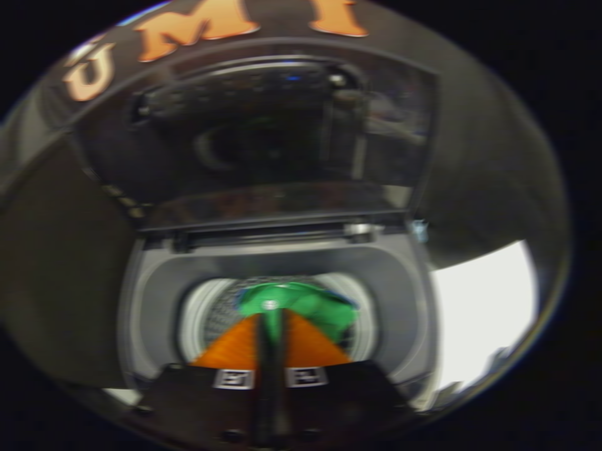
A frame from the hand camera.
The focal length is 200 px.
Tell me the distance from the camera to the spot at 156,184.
Approximately 0.212 m.
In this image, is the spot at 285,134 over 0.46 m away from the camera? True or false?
False.
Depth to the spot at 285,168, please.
It's roughly 0.231 m from the lens.
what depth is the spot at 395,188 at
0.273 m.
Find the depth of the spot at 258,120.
Maybe 0.181 m.
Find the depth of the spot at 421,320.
Approximately 0.184 m.
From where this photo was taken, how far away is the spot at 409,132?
The camera is 0.205 m from the spot at 409,132.
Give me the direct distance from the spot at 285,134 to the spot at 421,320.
The distance is about 0.293 m.
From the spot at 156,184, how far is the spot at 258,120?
It comes to 0.165 m.
